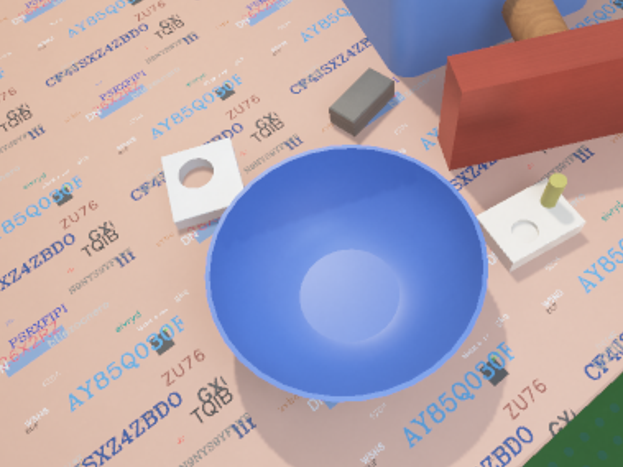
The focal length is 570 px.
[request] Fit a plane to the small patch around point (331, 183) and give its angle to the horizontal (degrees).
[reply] 59 degrees
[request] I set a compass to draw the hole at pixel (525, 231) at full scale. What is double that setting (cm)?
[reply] 2 centimetres
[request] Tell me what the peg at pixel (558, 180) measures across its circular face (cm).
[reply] 1 centimetre
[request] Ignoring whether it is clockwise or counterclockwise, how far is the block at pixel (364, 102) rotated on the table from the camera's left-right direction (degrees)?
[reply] 49 degrees
